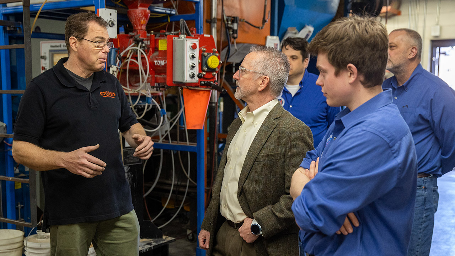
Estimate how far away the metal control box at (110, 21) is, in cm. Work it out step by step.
Edge pixels: (109, 8), (109, 37)
True size ≈ 19.5 cm
Size in the image = 37 - 8 = 29 px
Focal length ≈ 400 px
Distance = focal length * true size / size in the image = 400 * 19.5 / 29 = 269.0 cm
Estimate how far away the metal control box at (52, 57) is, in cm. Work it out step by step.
Edge pixels: (41, 40), (41, 72)
True size ≈ 26.2 cm
Size in the image = 72 - 40 = 32 px
Distance = focal length * true size / size in the image = 400 * 26.2 / 32 = 327.5 cm
